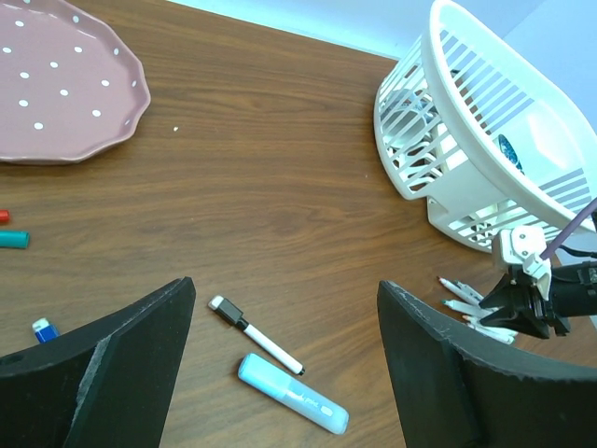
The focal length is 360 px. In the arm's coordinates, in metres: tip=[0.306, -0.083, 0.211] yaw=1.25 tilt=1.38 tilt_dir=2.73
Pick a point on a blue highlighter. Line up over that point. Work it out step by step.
Blue highlighter: pixel (294, 406)
Where the gripper would land: (179, 361)
Gap right in the image ≈ 0.103 m
Gap up in the image ≈ -0.031 m
Image right, in the arm's axes = (cos(yaw), sin(yaw)) = (cos(1.25), sin(1.25)) = (0.315, 0.949)
Image up, in the arm's axes = (-sin(yaw), cos(yaw)) = (-0.949, 0.315)
Move = gap right · image right + gap up · image up = 0.103 · (0.315, 0.949) + (-0.031) · (-0.949, 0.315) = (0.062, 0.088) m
New position = tip + move = (0.306, -0.083) + (0.062, 0.088) = (0.368, 0.005) m
Distance to move = √(0.062² + 0.088²) = 0.108 m
Lined up before the move (within 0.02 m)? 0.108 ≥ 0.02, so no
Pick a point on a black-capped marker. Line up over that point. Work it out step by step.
Black-capped marker: pixel (256, 334)
Where the gripper would land: (179, 361)
Gap right in the image ≈ 0.064 m
Gap up in the image ≈ 0.029 m
Image right, in the arm's axes = (cos(yaw), sin(yaw)) = (cos(1.25), sin(1.25)) = (0.315, 0.949)
Image up, in the arm's axes = (-sin(yaw), cos(yaw)) = (-0.949, 0.315)
Move = gap right · image right + gap up · image up = 0.064 · (0.315, 0.949) + 0.029 · (-0.949, 0.315) = (-0.007, 0.070) m
New position = tip + move = (0.306, -0.083) + (-0.007, 0.070) = (0.299, -0.013) m
Distance to move = √((-0.007)² + 0.070²) = 0.070 m
Lined up before the move (within 0.02 m)? 0.070 ≥ 0.02, so no
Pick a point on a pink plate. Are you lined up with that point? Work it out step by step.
Pink plate: pixel (65, 84)
Where the gripper would land: (179, 361)
Gap right in the image ≈ -0.151 m
Gap up in the image ≈ 0.236 m
Image right, in the arm's axes = (cos(yaw), sin(yaw)) = (cos(1.25), sin(1.25)) = (0.315, 0.949)
Image up, in the arm's axes = (-sin(yaw), cos(yaw)) = (-0.949, 0.315)
Move = gap right · image right + gap up · image up = -0.151 · (0.315, 0.949) + 0.236 · (-0.949, 0.315) = (-0.272, -0.069) m
New position = tip + move = (0.306, -0.083) + (-0.272, -0.069) = (0.034, -0.152) m
Distance to move = √((-0.272)² + (-0.069)²) = 0.281 m
Lined up (within 0.02 m)? 0.281 ≥ 0.02, so no
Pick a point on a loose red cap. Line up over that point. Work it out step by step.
Loose red cap: pixel (3, 215)
Where the gripper would land: (179, 361)
Gap right in the image ≈ -0.150 m
Gap up in the image ≈ 0.091 m
Image right, in the arm's axes = (cos(yaw), sin(yaw)) = (cos(1.25), sin(1.25)) = (0.315, 0.949)
Image up, in the arm's axes = (-sin(yaw), cos(yaw)) = (-0.949, 0.315)
Move = gap right · image right + gap up · image up = -0.150 · (0.315, 0.949) + 0.091 · (-0.949, 0.315) = (-0.134, -0.114) m
New position = tip + move = (0.306, -0.083) + (-0.134, -0.114) = (0.172, -0.197) m
Distance to move = √((-0.134)² + (-0.114)²) = 0.176 m
Lined up before the move (within 0.02 m)? 0.176 ≥ 0.02, so no
